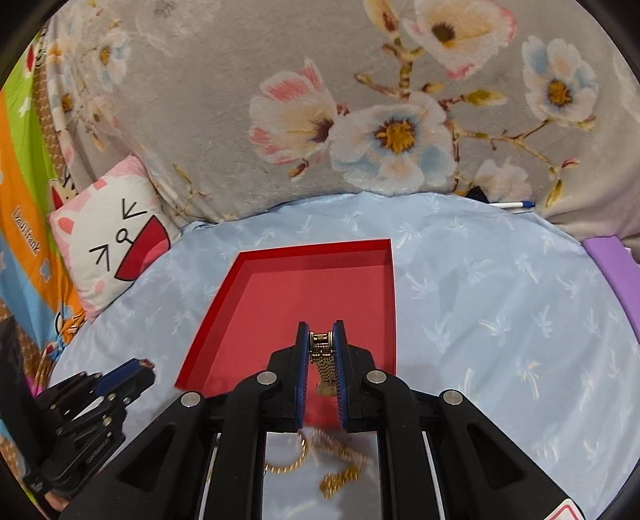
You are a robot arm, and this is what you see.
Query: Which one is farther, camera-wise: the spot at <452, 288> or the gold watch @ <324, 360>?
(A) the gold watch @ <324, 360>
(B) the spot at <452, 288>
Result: (B) the spot at <452, 288>
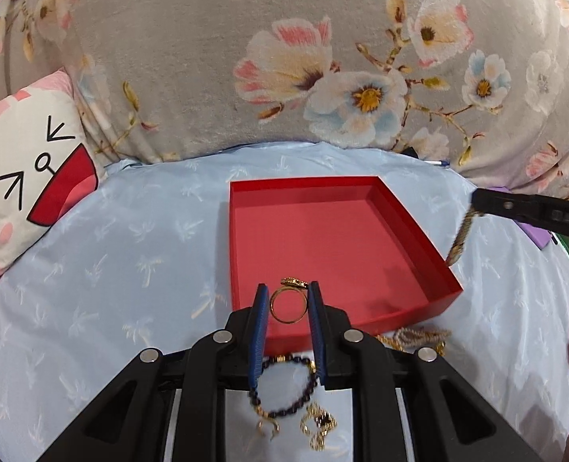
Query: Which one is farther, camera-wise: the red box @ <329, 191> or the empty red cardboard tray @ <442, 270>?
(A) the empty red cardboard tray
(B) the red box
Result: (B) the red box
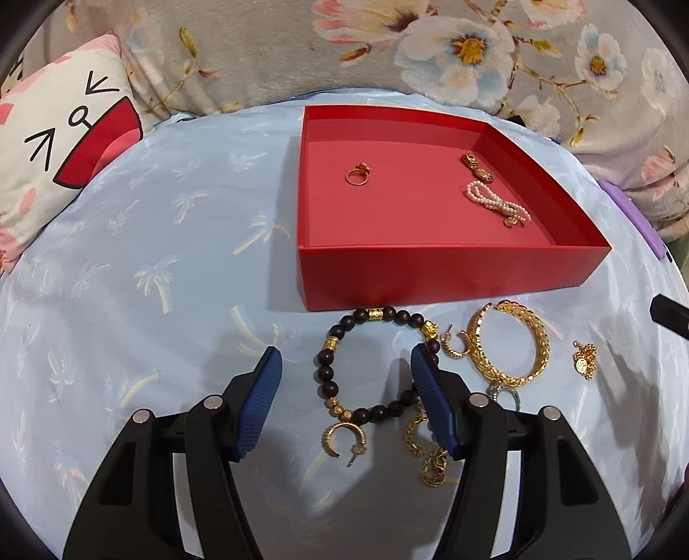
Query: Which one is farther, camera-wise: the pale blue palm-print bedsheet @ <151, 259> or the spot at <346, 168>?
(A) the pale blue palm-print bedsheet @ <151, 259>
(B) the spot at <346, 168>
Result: (B) the spot at <346, 168>
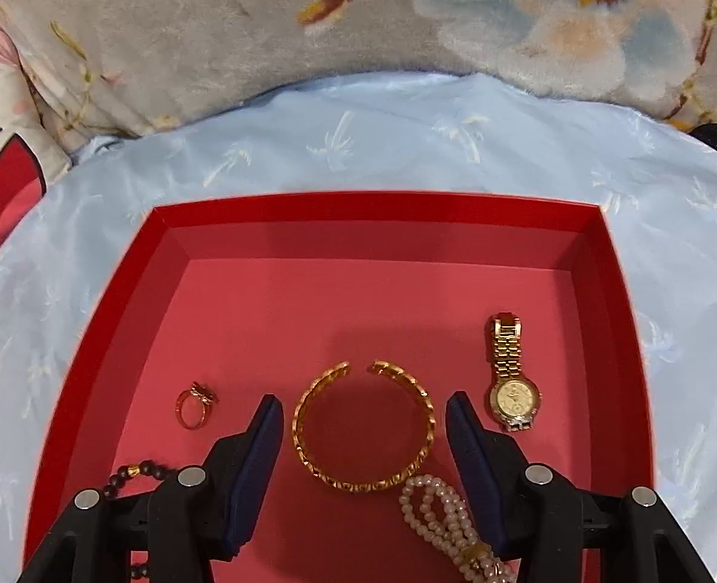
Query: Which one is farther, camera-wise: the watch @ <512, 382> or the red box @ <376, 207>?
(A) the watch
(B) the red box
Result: (B) the red box
